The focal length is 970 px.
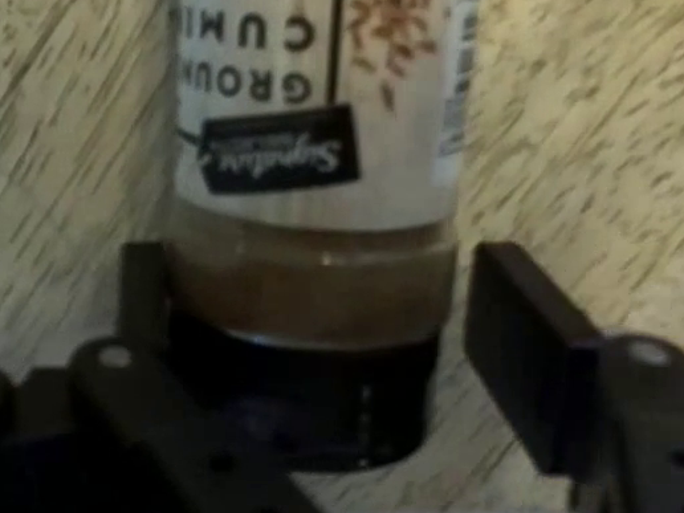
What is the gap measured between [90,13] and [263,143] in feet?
0.149

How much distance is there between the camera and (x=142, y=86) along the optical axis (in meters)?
0.166

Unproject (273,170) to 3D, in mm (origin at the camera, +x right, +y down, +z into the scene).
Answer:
(-10, -12, 139)

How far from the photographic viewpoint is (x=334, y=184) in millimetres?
140

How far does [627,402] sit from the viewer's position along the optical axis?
0.119 meters

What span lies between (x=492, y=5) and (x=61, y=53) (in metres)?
0.078

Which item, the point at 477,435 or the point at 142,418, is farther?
the point at 477,435

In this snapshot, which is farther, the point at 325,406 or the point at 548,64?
the point at 548,64

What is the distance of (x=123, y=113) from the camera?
166mm

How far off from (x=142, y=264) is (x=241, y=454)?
59 millimetres

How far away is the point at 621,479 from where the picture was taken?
102 millimetres

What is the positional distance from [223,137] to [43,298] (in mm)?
56

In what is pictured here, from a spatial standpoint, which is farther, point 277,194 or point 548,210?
point 548,210

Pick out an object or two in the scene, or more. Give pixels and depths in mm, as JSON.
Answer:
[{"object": "spice bottle", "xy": [326, 45], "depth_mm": 133}]

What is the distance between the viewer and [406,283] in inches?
5.82

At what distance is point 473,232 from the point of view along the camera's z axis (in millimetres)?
195

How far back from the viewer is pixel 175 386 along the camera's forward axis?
11.6 cm

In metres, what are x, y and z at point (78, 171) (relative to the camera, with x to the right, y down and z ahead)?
(-0.047, -0.015, 0.168)
